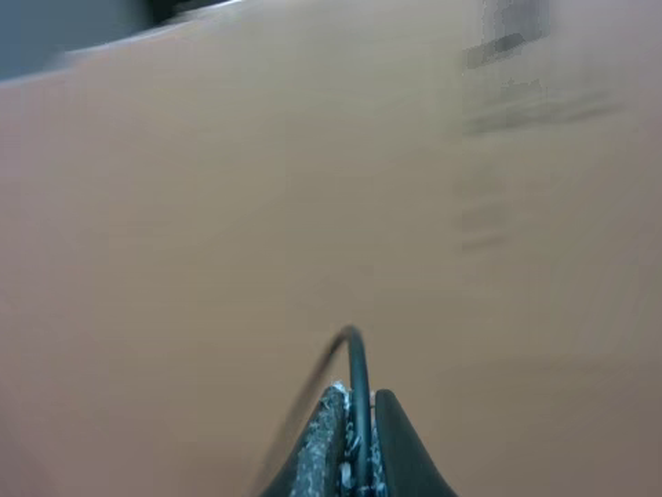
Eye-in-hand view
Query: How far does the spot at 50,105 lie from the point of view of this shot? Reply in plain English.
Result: Looks like 0.397 m.
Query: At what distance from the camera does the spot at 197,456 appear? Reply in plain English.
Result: About 0.457 m.
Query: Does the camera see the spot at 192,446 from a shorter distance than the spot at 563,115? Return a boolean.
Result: false
